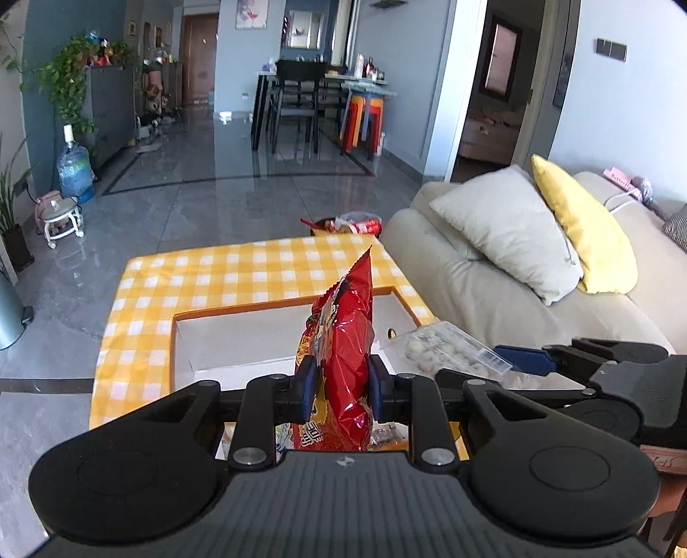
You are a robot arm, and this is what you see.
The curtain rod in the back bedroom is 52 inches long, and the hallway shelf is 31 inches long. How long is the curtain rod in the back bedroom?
52 inches
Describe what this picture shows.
A black gripper is in a home with a grey tiled floor, a pale sofa with cushions, and a table covered with a checked cloth.
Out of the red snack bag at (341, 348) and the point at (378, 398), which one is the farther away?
red snack bag at (341, 348)
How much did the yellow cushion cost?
I can't tell from the photo.
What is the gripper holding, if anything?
It is holding a shiny red packet.
